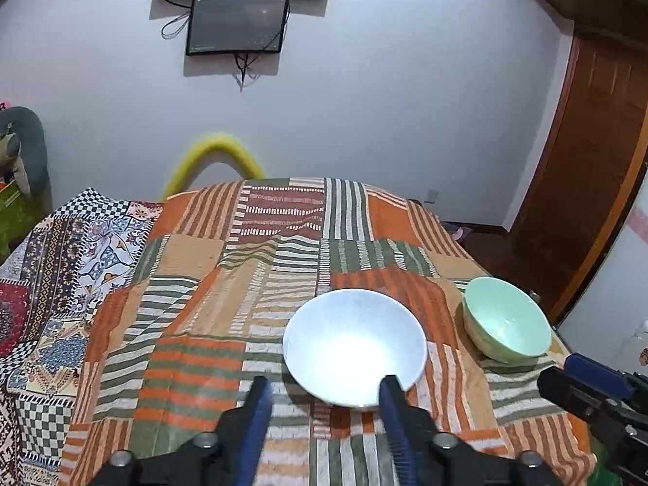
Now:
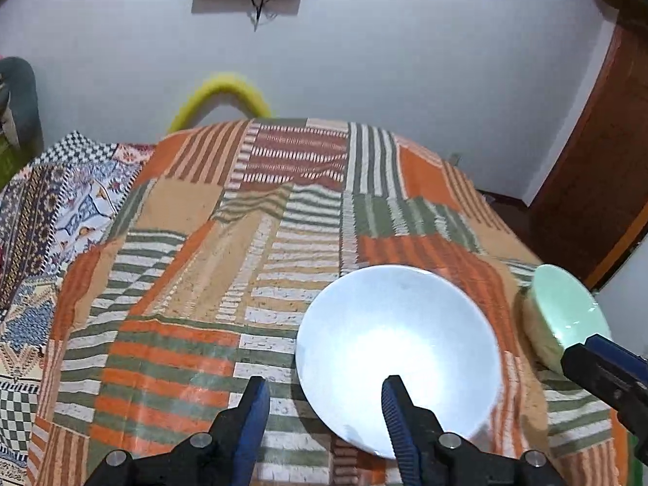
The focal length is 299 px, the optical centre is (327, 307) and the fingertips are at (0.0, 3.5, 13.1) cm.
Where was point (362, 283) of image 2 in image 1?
[327, 301]
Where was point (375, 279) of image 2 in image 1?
[337, 299]
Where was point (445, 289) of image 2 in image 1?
[390, 304]
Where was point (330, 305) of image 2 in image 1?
[305, 318]
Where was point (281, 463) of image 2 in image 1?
[276, 426]
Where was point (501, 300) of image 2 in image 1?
[444, 309]
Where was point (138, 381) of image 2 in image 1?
[174, 375]
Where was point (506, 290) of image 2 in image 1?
[449, 302]
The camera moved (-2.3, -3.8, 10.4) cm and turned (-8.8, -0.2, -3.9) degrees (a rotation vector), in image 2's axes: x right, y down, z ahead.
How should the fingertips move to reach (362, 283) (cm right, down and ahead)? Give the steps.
In image 1: (327, 301)
Lens distortion: small
Without the rotation = (327, 301) rotated by (8.8, 0.2, 3.9) degrees = (330, 255)
Disparity in x = 330 - 362 = -32 px
Pixels from centre = 330 - 327 = 3 px
Depth = (focal length × move right - pixels from centre × move ahead) / disparity = (299 × (-2.3) - 3 × 10.4) / (-32) = (-687.7 - 31.2) / (-32) = -718.9 / (-32) = 22.5 cm
Right of the camera = (x - centre x) × depth / focal length = (362 - 327) × 22.5 / 299 = 2.6 cm
Down from the camera = (y - centre y) × depth / focal length = (283 - 307) × 22.5 / 299 = -1.8 cm
Offset = (right, down, depth) - fingertips = (2.6, -1.8, 22.5) - (0.0, 3.5, 13.1) = (2.6, -5.3, 9.4) cm
Between the fingers? no
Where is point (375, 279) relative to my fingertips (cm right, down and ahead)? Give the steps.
In image 1: (337, 299)
Lens distortion: small
Without the rotation = (337, 299) rotated by (8.8, 0.2, 3.9) degrees = (340, 253)
Disparity in x = 340 - 375 = -35 px
Pixels from centre = 340 - 327 = 13 px
Depth = (focal length × move right - pixels from centre × move ahead) / disparity = (299 × (-2.3) - 13 × 10.4) / (-35) = (-687.7 - 135.2) / (-35) = -822.9 / (-35) = 23.5 cm
Right of the camera = (x - centre x) × depth / focal length = (375 - 327) × 23.5 / 299 = 3.8 cm
Down from the camera = (y - centre y) × depth / focal length = (279 - 307) × 23.5 / 299 = -2.2 cm
Offset = (right, down, depth) - fingertips = (3.8, -2.2, 23.5) - (0.0, 3.5, 13.1) = (3.8, -5.7, 10.4) cm
Between the fingers? no
